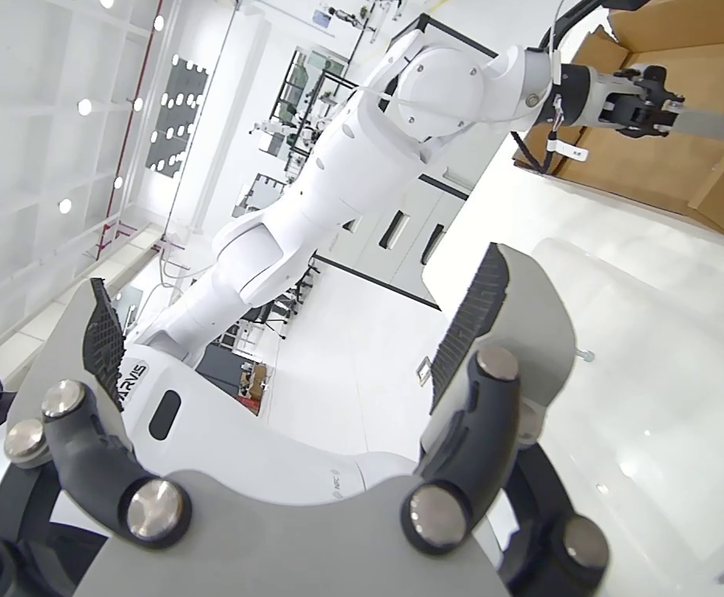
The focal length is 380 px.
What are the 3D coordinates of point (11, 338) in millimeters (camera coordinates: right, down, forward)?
(-4209, 526, 3887)

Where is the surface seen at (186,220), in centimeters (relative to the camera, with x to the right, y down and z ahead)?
(-295.2, -124.1, 576.9)

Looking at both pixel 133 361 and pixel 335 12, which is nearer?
pixel 133 361

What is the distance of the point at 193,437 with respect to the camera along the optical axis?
40.5cm

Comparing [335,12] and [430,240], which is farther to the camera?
[335,12]

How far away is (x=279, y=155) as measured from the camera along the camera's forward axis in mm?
5232

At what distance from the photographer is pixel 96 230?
17.022 ft

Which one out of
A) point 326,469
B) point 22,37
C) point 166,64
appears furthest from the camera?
point 166,64

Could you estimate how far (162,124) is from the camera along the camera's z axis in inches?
202.47

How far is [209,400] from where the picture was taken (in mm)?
459

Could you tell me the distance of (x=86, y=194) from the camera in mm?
4574

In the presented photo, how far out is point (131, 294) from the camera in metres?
5.65

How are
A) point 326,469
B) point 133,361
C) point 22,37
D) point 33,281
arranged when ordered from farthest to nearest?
point 33,281 > point 22,37 > point 326,469 > point 133,361

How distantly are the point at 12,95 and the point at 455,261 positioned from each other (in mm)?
4415

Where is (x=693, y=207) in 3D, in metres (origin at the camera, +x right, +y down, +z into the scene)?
(0.278, -0.076, 0.334)

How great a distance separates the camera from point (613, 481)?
387 millimetres

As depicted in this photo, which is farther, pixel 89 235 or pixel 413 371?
pixel 89 235

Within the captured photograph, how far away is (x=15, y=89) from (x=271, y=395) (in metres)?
4.48

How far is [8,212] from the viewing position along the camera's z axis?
3.33 meters

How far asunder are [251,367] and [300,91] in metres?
4.07

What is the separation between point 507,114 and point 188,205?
626.0 cm

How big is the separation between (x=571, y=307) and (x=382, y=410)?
2582 millimetres

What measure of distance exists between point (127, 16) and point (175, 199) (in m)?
2.59
